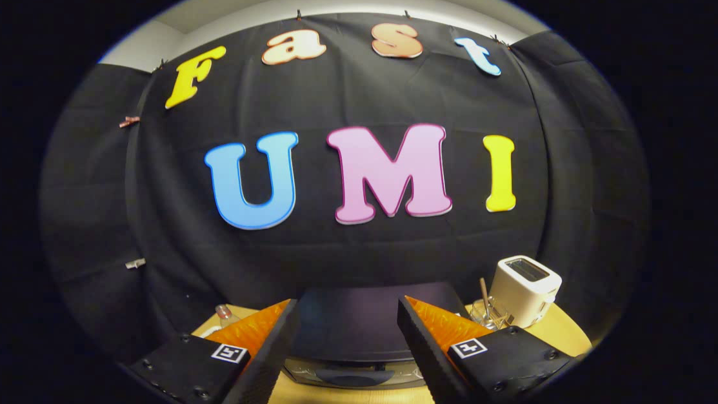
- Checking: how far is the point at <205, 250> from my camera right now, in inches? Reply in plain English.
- Looking through the camera, the point at <205, 250> is about 23.4 inches away.
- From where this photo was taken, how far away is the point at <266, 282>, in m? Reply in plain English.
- The point at <266, 282> appears at a camera distance of 0.614 metres.
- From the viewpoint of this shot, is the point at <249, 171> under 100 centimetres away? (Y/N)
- Y.
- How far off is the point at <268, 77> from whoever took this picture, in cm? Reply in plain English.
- The camera is separated from the point at <268, 77> by 53.1 centimetres.
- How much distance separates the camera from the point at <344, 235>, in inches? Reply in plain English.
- The depth of the point at <344, 235> is 23.3 inches.
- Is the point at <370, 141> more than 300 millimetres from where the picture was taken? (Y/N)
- Y.
